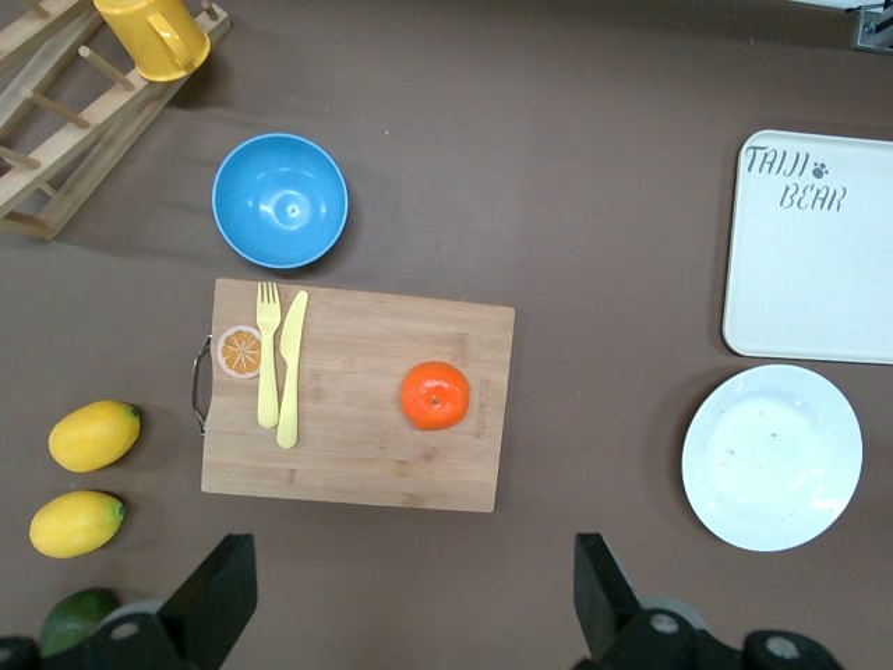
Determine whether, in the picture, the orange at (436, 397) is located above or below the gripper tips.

above

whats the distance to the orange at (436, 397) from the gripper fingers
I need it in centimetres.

38.3 centimetres

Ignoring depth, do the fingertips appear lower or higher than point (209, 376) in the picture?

lower

